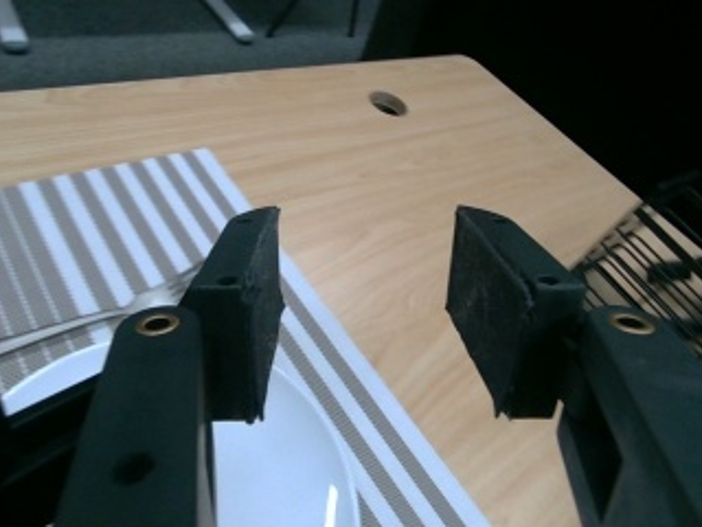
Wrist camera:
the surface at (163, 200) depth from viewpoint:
0.37 meters
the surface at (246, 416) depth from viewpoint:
0.09 meters
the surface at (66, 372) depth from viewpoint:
0.25 meters
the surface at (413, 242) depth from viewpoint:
0.43 meters
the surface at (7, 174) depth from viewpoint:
0.34 meters
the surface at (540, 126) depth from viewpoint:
0.67 meters
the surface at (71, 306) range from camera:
0.30 meters
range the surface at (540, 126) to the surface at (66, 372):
0.64 meters
